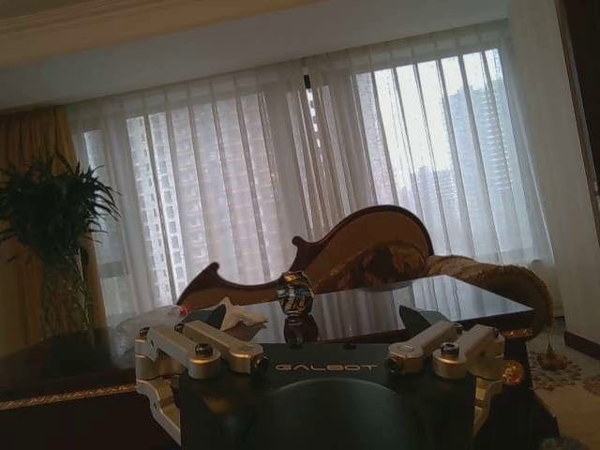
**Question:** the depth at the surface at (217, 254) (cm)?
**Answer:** 291.9 cm or so.

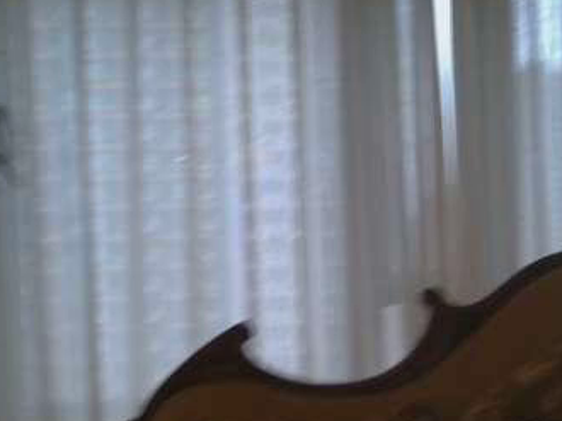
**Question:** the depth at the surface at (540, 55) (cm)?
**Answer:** 263.8 cm or so.

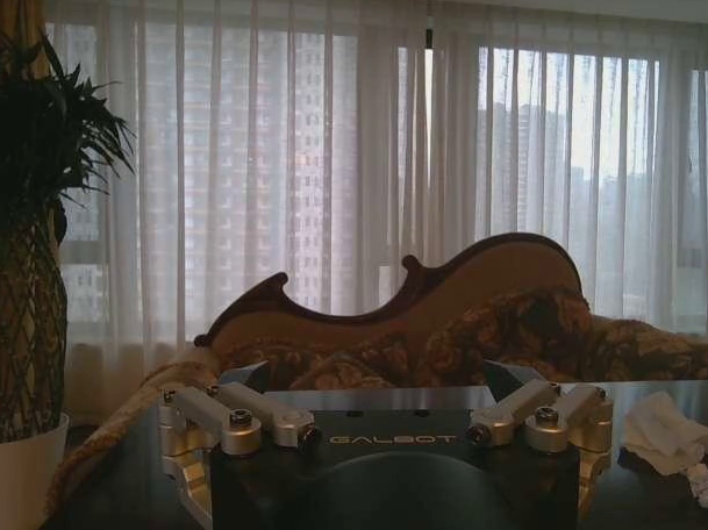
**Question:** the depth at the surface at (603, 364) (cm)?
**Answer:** 165.2 cm or so.

